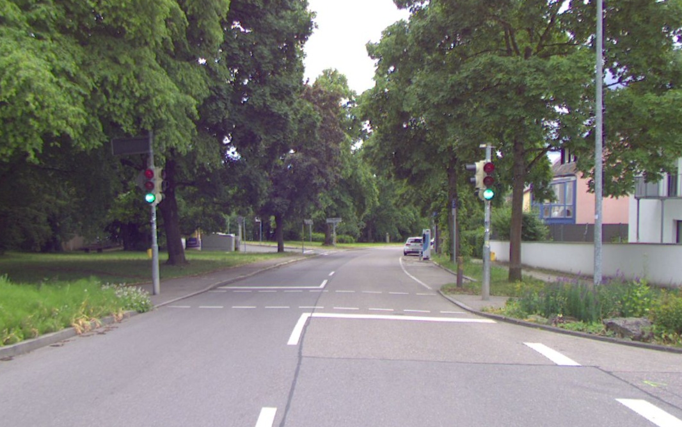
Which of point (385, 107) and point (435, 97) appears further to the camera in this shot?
point (385, 107)

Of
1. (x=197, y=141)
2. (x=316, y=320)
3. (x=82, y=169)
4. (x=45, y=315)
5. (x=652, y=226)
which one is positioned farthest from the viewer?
(x=652, y=226)

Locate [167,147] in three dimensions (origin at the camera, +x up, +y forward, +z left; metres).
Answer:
(1.66, 16.21, 4.55)

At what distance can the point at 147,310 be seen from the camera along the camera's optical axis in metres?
11.7

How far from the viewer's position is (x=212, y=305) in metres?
12.8

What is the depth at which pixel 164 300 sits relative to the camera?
44.2 ft

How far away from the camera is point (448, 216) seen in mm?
33378

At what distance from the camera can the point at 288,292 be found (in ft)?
52.0

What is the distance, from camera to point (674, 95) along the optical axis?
50.9ft

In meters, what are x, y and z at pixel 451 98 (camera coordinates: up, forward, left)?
(2.74, 16.43, -2.69)

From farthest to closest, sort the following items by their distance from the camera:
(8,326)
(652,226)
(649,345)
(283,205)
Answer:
(283,205), (652,226), (649,345), (8,326)

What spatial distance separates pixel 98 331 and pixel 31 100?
3.77 metres

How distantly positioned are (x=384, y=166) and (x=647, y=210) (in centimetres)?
1229

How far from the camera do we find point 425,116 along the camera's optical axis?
1730 cm

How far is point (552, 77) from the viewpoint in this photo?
575 inches

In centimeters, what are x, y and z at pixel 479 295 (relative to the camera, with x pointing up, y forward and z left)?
(-185, 1530, -317)

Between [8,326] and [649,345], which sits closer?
[8,326]

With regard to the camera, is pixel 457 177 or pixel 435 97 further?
pixel 457 177

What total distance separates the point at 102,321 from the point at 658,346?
786 centimetres

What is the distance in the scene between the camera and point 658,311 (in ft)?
31.5

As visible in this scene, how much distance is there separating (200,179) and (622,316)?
1918cm

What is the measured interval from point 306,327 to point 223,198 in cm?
1744

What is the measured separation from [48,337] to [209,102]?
40.5 ft
